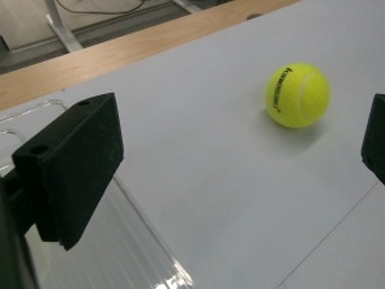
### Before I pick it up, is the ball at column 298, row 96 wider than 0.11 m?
no

